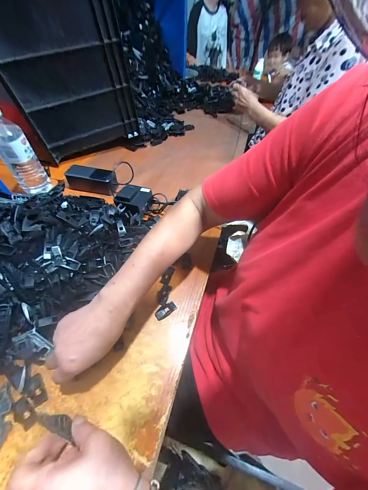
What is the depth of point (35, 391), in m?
0.289
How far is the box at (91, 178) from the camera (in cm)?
55.8
